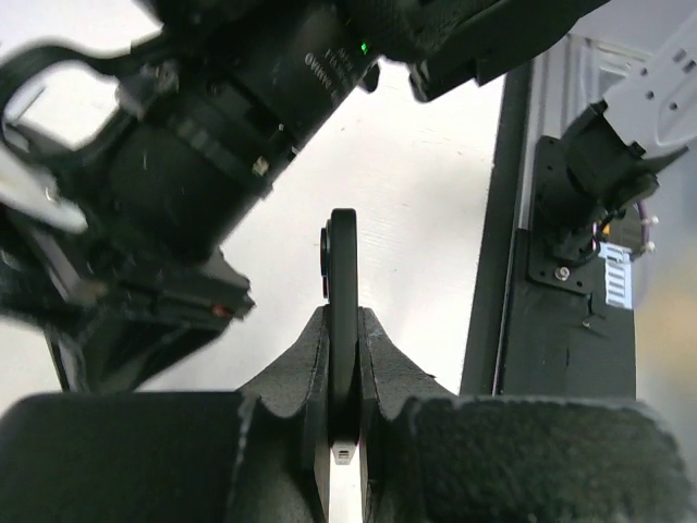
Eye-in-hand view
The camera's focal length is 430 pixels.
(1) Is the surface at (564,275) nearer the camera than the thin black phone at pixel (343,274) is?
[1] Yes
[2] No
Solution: 2
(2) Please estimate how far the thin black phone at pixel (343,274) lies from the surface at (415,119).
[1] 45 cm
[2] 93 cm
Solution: 1
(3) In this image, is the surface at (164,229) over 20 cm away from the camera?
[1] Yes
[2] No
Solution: 2
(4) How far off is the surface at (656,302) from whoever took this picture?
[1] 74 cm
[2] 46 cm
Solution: 2
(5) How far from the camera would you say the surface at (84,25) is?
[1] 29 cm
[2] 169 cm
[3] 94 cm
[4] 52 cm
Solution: 4
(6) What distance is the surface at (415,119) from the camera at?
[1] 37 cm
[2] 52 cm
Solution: 2
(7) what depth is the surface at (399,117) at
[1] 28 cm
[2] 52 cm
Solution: 2
